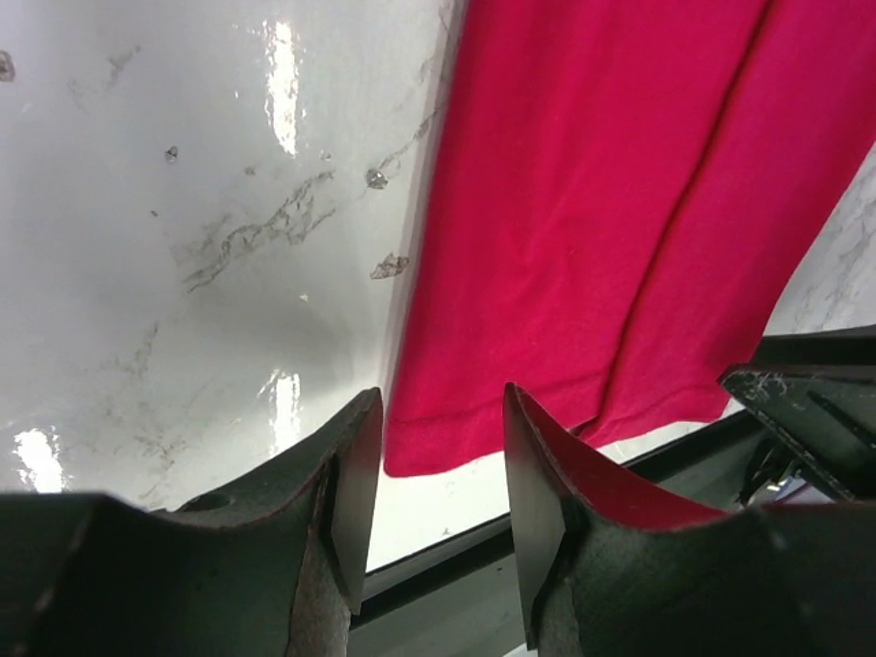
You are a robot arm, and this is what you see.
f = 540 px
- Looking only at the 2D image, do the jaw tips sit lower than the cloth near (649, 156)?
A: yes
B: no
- A
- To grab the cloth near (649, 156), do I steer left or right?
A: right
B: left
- A
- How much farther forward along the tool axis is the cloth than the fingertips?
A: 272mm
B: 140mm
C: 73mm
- C
